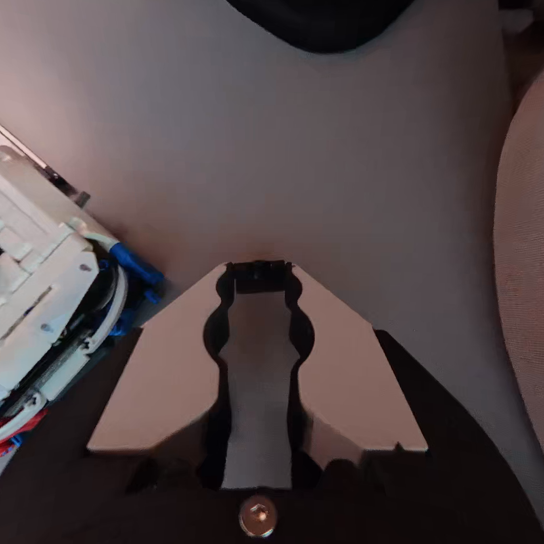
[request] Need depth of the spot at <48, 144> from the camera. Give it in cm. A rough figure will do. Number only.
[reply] 19
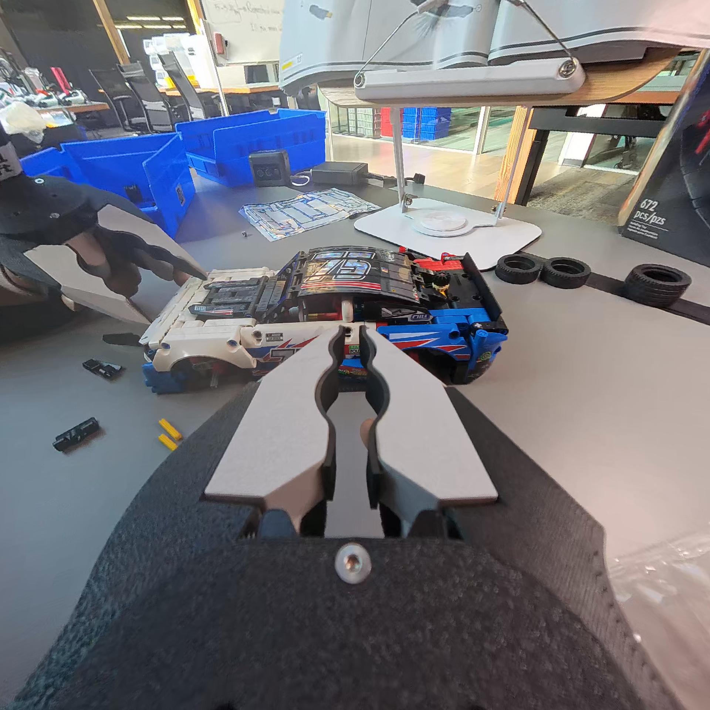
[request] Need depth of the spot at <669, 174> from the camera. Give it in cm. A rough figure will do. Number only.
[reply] 32
